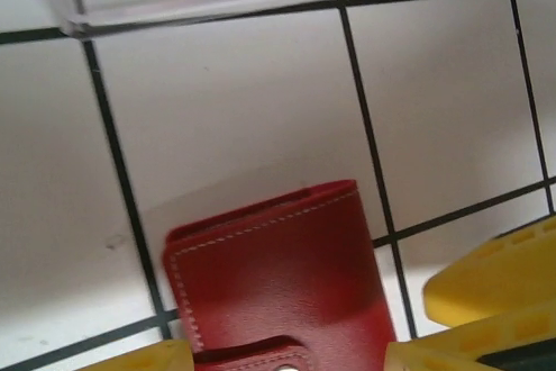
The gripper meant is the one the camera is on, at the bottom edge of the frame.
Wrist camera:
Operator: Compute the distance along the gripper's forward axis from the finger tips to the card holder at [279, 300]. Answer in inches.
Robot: 2.0
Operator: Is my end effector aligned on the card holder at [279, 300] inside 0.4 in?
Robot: No
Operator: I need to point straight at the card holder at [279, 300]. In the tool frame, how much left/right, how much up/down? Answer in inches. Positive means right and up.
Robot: [-0.1, -0.9]
